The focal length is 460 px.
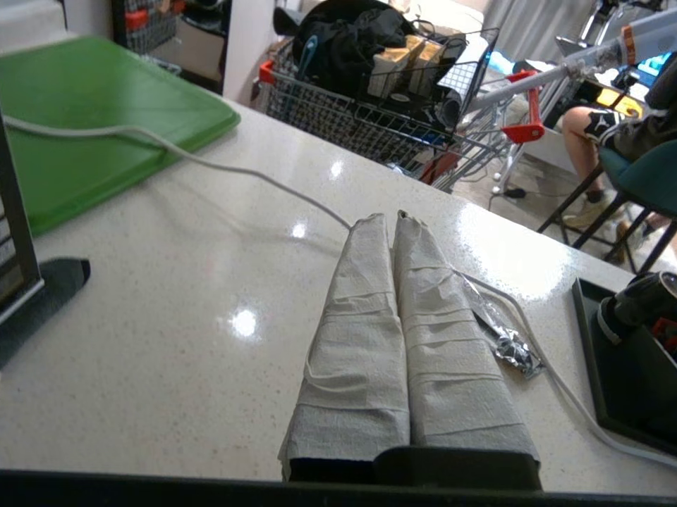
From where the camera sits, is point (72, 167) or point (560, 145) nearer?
point (72, 167)

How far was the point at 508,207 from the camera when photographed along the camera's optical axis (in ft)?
7.868

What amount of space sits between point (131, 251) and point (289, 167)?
27.1cm

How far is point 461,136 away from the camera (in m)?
1.102

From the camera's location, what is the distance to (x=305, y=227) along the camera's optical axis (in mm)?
594

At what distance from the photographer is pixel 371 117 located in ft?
3.794

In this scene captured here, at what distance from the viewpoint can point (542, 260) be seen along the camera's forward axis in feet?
2.312

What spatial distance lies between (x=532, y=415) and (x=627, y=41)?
1020 millimetres

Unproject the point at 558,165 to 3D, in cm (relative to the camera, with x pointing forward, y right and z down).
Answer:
(236.8, 115.9, -46.2)

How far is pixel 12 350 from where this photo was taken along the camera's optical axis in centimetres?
36.7

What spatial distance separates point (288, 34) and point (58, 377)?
1.226 metres

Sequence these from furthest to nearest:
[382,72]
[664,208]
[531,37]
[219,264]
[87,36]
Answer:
1. [531,37]
2. [664,208]
3. [382,72]
4. [87,36]
5. [219,264]

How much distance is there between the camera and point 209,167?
0.627 metres

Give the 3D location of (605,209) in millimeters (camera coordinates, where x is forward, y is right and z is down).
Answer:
(1960, 1166, -193)

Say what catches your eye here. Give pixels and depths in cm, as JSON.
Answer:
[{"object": "green board", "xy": [95, 106], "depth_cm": 63.2}]

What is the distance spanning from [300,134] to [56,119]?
34.6 cm

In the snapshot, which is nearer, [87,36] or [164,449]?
[164,449]

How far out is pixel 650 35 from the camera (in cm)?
105.7
